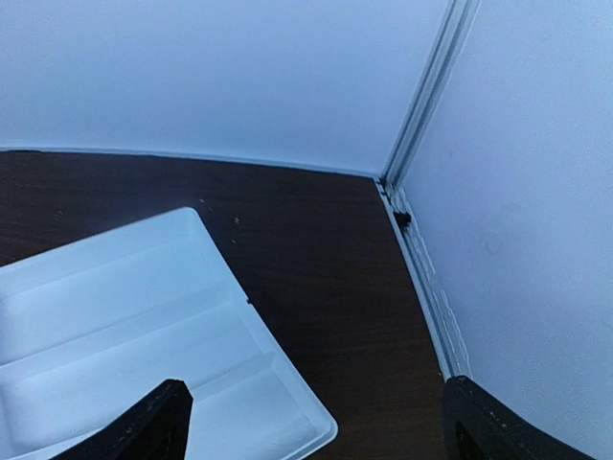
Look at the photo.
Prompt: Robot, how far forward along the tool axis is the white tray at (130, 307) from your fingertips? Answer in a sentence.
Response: Moving straight along its axis, the tool tip reaches the level of the white tray at (130, 307) after 16.2 centimetres.

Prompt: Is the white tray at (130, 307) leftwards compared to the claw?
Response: yep

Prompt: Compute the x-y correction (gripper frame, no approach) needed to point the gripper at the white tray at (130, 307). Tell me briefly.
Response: It's 18.0 centimetres to the left and 9.7 centimetres down.

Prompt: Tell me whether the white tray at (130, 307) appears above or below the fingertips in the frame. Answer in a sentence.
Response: The white tray at (130, 307) appears above the fingertips in the frame.

